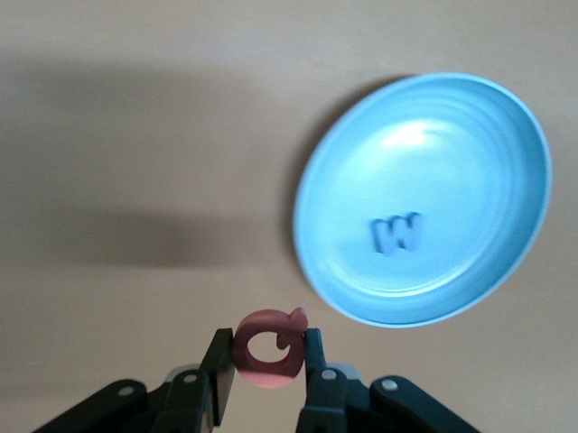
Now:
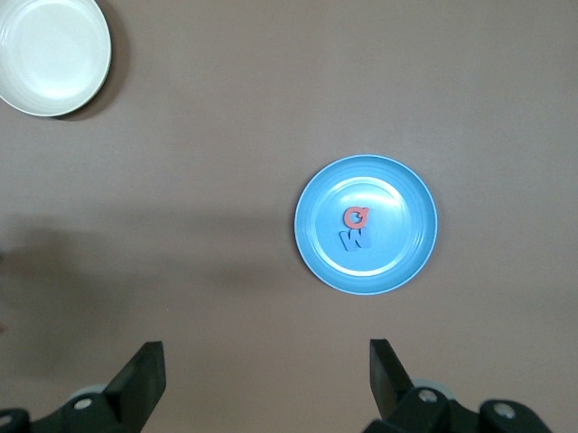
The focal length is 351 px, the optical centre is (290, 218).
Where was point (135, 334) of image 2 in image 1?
out of view
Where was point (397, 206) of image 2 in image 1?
[478, 176]
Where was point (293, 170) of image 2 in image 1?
[294, 93]
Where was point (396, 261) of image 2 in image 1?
[456, 268]
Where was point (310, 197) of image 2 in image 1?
[329, 156]
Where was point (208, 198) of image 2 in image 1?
[97, 148]
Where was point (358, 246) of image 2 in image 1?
[400, 246]
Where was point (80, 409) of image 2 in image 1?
on the gripper
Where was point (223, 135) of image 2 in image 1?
out of view
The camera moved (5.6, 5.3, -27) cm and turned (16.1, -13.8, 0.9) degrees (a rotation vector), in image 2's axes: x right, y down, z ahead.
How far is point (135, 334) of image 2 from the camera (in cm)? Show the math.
In image 1: out of view, so can't triangulate
Depth ≈ 55.0 cm
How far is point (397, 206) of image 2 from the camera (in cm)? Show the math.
In image 1: (478, 176)
Lens distortion: small
Corrected for the turn = (478, 176) rotated by (-16.1, 13.8, -0.9) degrees = (607, 273)
Disparity in x = 607 − 397 = 210 px
Pixels from centre = 607 − 290 = 317 px
Depth = (focal length × move right − pixels from centre × move ahead) / disparity = (351 × 5.6 − 317 × (-27)) / 210 = (1965.6 − (-8559)) / 210 = 10524.6 / 210 = 50.1 cm
